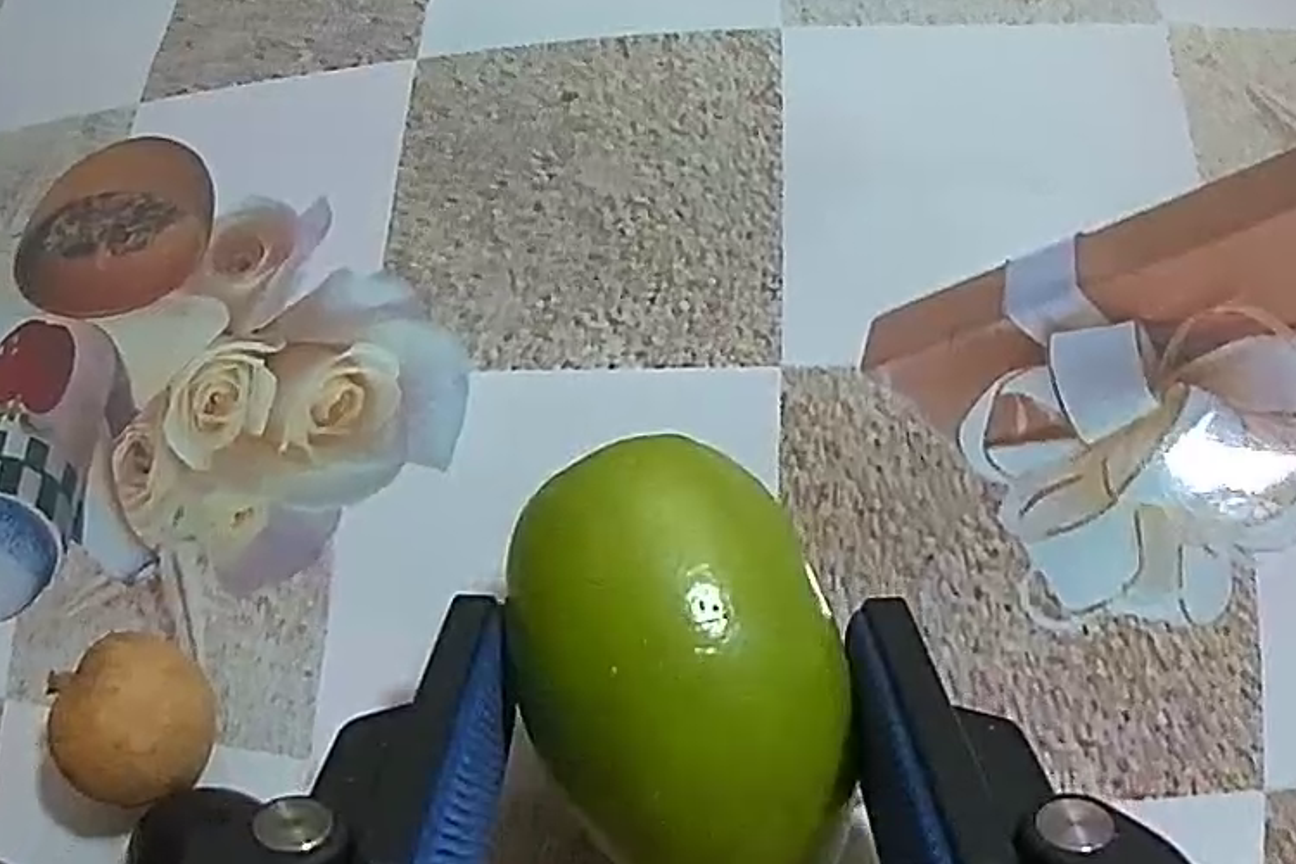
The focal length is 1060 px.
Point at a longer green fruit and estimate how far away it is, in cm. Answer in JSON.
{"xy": [676, 698], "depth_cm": 9.8}
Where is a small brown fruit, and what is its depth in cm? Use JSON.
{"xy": [132, 719], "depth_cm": 12.7}
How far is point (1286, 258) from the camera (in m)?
0.14
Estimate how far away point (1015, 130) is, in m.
0.16
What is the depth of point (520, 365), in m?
0.16
